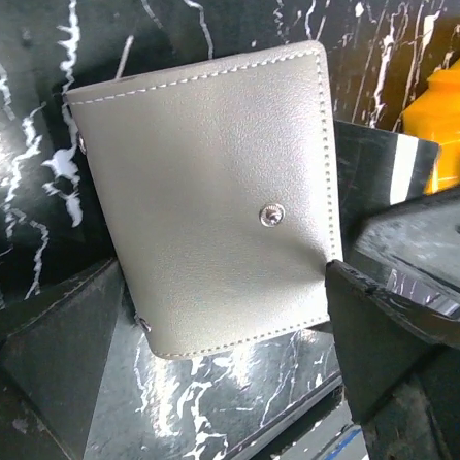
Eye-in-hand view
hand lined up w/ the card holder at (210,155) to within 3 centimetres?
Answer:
No.
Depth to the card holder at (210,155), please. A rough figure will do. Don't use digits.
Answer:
Thirteen centimetres.
